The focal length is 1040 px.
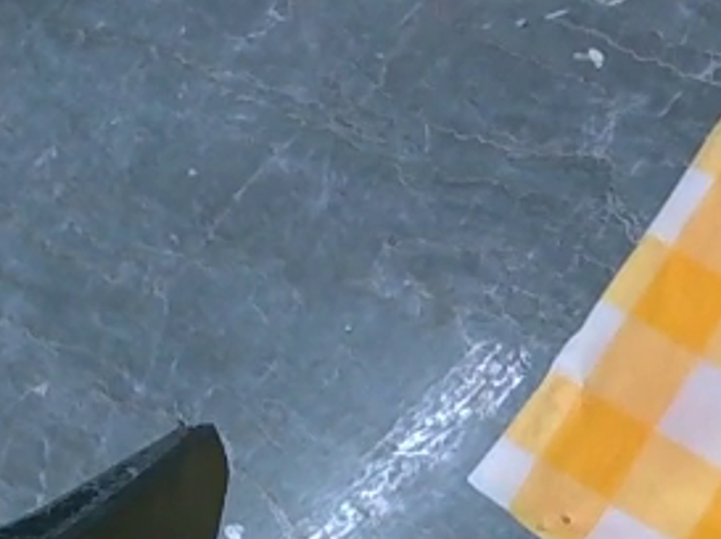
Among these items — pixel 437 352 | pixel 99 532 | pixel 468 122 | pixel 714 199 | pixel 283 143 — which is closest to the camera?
pixel 99 532

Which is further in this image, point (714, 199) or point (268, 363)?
point (268, 363)

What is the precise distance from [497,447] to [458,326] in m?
0.046

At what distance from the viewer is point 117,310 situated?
1.304 feet

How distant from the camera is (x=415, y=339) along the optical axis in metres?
0.348

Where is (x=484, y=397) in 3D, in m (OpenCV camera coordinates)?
(0.040, 0.042, 0.333)

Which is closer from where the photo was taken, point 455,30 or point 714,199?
point 714,199

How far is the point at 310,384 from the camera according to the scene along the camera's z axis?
0.358 metres

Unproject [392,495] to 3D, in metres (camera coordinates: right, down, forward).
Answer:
(0.011, 0.073, 0.334)

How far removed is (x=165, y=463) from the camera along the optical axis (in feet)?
0.445

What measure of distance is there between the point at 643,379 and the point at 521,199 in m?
0.078

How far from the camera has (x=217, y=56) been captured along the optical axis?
0.417 meters

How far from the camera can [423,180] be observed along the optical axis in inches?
14.41

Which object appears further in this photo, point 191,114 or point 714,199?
point 191,114

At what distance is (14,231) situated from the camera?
1.403 ft

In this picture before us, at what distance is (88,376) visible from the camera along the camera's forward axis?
393 mm

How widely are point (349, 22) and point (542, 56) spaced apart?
78mm

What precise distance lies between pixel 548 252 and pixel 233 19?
0.164m

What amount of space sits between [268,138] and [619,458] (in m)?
0.179

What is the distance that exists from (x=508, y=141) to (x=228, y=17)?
131mm

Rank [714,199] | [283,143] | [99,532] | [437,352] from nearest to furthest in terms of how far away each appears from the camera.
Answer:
1. [99,532]
2. [714,199]
3. [437,352]
4. [283,143]

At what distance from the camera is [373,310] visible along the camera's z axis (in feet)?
1.174

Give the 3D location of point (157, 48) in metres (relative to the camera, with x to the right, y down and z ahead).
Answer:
(-0.078, -0.087, 0.430)
